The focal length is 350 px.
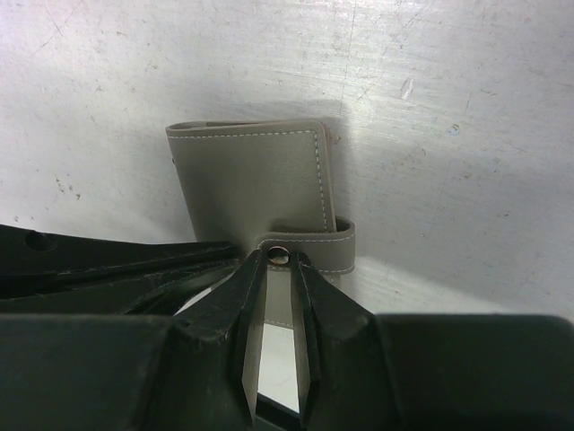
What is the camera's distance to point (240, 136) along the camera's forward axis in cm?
13.9

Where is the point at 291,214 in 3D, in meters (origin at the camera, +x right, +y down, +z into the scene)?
(0.003, 0.000, 0.146)

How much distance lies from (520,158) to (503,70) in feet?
0.10

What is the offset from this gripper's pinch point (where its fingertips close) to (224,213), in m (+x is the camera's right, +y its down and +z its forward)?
(-0.025, -0.019, 0.013)

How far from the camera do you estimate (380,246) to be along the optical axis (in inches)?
6.02

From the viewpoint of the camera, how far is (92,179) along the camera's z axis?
0.22m

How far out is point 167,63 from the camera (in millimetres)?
158

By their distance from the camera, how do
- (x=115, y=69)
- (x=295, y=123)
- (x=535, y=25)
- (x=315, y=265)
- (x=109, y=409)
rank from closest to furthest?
(x=109, y=409), (x=535, y=25), (x=295, y=123), (x=315, y=265), (x=115, y=69)

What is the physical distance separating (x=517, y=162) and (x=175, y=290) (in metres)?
0.14

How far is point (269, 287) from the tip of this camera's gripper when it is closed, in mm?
29

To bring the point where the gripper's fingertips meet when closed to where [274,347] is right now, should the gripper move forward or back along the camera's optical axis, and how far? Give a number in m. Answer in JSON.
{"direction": "forward", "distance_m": 0.067}

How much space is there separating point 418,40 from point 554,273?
96 millimetres

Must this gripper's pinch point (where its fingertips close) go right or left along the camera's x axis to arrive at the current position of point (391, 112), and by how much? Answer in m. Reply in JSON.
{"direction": "right", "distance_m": 0.041}

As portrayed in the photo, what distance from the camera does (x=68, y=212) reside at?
0.25 metres

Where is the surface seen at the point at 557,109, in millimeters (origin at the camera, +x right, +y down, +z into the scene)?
(82, -31, 105)

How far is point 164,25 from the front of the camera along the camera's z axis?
0.15 metres

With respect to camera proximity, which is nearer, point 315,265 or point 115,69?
point 315,265

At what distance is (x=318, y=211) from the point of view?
0.14m

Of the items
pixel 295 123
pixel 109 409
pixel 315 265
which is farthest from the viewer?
pixel 315 265

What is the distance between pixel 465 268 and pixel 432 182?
3.9cm

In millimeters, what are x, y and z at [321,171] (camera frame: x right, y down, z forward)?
(14, -16, 132)

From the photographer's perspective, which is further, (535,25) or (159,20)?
(159,20)

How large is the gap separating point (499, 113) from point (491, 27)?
26 millimetres

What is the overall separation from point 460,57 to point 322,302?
87mm

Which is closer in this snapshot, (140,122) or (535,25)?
(535,25)

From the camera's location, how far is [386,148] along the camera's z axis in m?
0.13

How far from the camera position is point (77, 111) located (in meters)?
0.20
